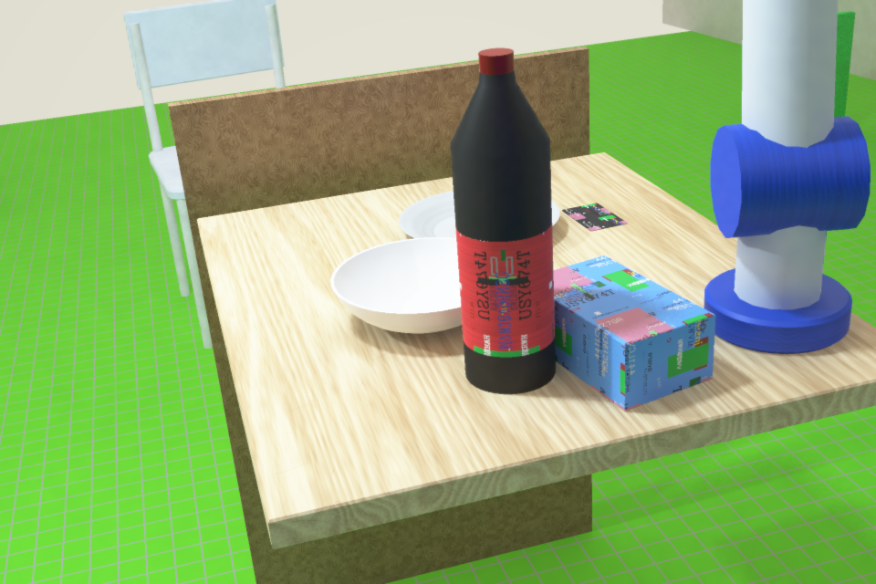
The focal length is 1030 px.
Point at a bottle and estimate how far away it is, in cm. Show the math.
Pixel: (504, 234)
Endpoints: (496, 48), (510, 394)
Size in the image = √((510 - 496)² + (394 - 48)²) = 346 px
Physical size ≈ 31.6 cm
Depth = focal length × physical size / size in the image = 1030 × 31.6 / 346 = 94.1 cm
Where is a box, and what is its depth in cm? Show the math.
Pixel: (629, 333)
Endpoints: (554, 301), (704, 381)
Size in the image = √((704 - 554)² + (381 - 301)²) = 170 px
Physical size ≈ 15.7 cm
Depth = focal length × physical size / size in the image = 1030 × 15.7 / 170 = 95.1 cm
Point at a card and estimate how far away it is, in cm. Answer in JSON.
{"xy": [594, 216], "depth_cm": 135.5}
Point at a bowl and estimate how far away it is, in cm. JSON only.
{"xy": [403, 286], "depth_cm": 118.0}
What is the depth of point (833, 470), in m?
2.134
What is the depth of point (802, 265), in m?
0.988
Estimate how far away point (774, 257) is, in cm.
98.7
